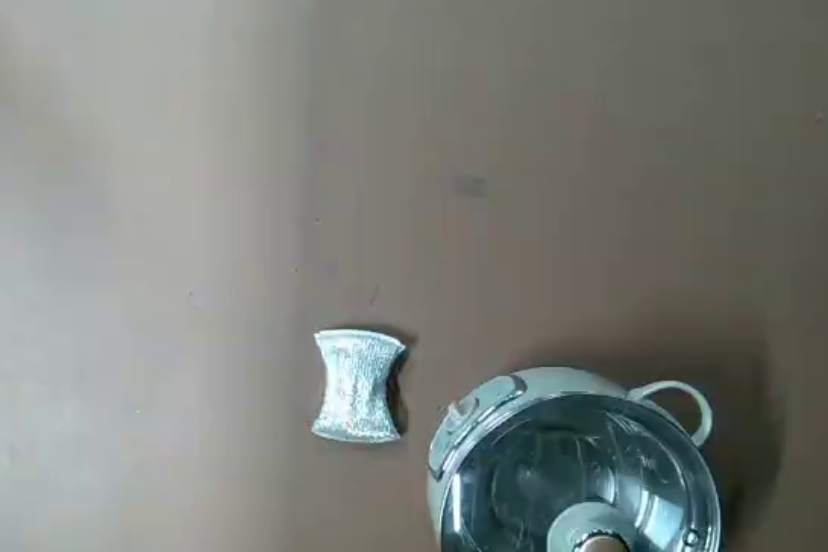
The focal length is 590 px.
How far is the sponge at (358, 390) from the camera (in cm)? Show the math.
True size ~ 12.1 cm
Edges: (357, 441), (360, 329)
Apparent size = sqrt((360 - 357)**2 + (441 - 329)**2) = 112 px
Depth = focal length * true size / apparent size = 590 * 12.1 / 112 = 63.7 cm
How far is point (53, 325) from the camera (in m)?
0.632
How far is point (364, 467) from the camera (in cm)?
64.3
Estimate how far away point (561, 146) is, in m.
0.596
